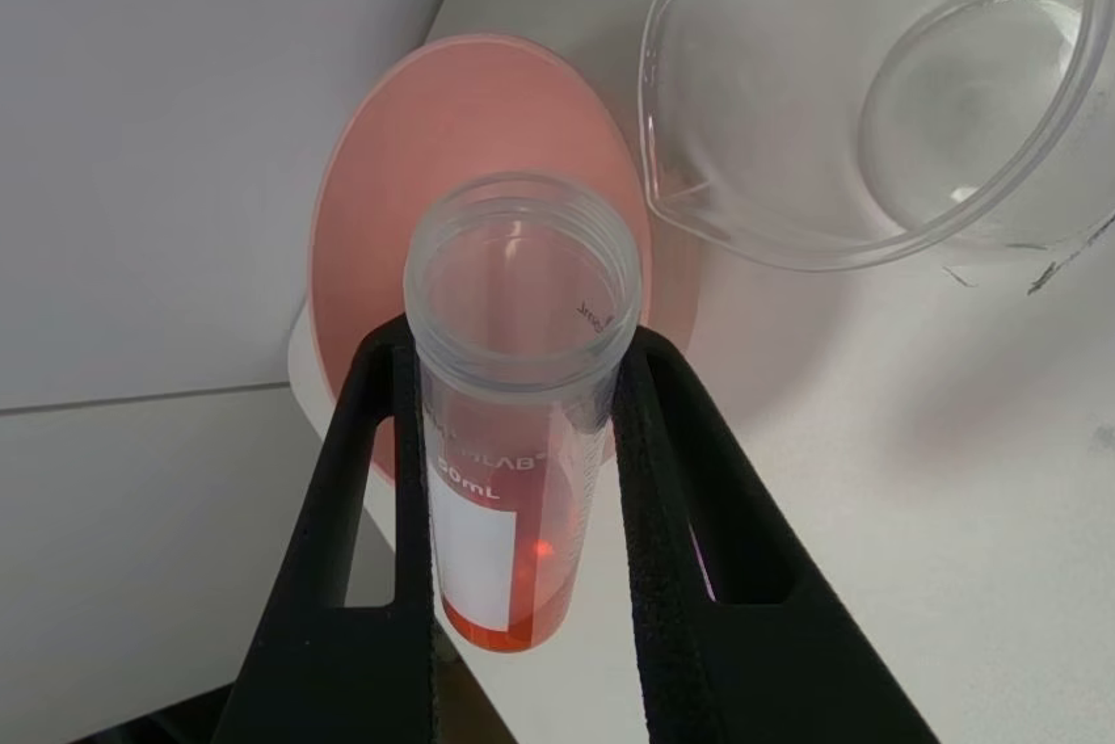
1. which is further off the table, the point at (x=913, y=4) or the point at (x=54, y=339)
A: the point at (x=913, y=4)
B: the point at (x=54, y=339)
B
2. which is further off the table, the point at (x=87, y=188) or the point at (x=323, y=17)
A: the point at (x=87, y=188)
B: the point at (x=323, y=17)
A
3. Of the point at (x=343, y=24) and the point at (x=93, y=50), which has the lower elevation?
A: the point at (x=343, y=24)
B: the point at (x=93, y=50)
A
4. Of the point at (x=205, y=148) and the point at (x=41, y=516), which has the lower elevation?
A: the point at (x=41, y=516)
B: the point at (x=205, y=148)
B
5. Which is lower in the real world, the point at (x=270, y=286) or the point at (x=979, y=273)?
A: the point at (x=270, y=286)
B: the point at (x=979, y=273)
B
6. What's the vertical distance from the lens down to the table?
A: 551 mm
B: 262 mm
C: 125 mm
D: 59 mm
B
